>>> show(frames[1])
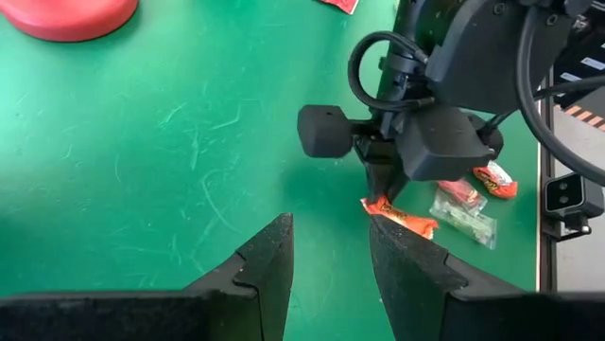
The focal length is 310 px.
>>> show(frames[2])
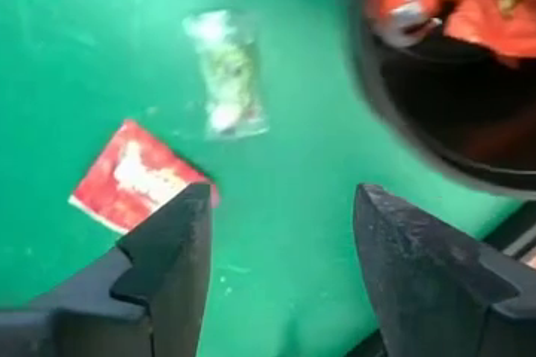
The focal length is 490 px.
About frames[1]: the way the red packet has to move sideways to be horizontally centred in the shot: left.
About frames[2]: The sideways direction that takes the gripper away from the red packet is right.
